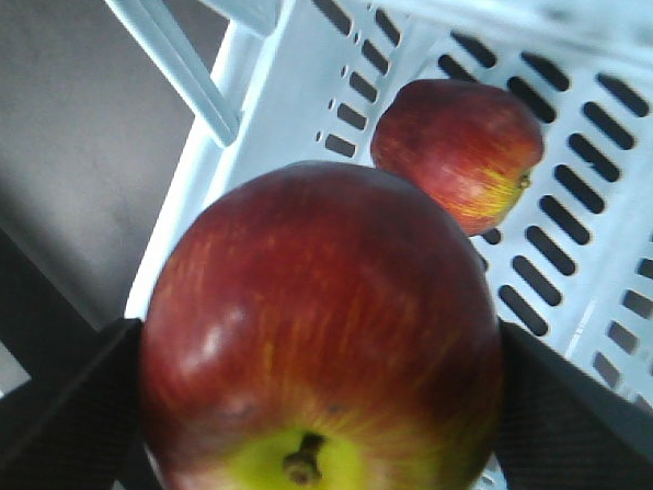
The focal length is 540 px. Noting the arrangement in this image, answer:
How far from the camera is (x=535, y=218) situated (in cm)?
30.1

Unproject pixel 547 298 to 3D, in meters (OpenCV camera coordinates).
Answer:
(0.122, 0.030, 0.302)

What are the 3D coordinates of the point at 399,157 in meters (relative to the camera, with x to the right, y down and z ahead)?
(0.036, -0.042, 0.262)

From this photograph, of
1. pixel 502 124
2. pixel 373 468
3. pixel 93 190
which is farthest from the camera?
pixel 93 190

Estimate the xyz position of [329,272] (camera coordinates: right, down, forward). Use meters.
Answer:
(0.001, 0.005, 0.089)

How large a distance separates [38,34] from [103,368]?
0.423 metres

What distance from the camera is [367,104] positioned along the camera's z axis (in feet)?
0.945

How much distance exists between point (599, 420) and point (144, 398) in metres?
0.076

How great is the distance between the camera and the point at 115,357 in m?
0.100

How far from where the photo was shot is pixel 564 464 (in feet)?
0.290

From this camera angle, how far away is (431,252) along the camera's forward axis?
96 mm

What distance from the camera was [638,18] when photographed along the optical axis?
0.137m

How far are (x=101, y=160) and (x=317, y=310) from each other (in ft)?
1.203

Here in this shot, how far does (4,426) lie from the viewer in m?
0.075

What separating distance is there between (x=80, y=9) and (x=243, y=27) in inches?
11.53

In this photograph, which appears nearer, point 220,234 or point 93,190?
point 220,234

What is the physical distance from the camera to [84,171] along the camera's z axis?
1.345 feet

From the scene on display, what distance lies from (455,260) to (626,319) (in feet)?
0.717

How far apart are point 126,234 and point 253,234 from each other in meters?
0.331

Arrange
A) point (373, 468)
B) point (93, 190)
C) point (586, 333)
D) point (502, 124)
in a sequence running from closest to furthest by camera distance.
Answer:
point (373, 468), point (502, 124), point (586, 333), point (93, 190)

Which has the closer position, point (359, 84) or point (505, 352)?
point (505, 352)

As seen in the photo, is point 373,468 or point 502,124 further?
point 502,124

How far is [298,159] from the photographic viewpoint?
0.803ft
